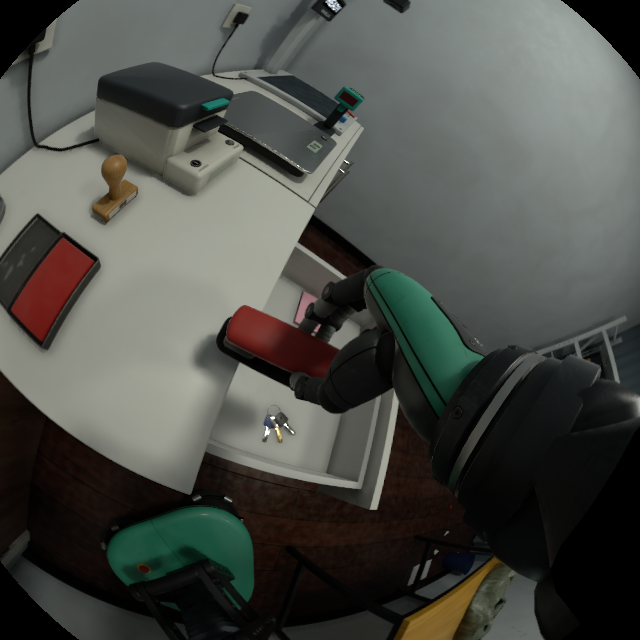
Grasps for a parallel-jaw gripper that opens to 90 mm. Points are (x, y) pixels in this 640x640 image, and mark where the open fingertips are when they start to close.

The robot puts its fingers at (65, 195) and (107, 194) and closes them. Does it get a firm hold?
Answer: No

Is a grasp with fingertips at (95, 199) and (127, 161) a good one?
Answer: Yes

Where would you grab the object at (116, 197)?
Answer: [[95, 175], [135, 181]]

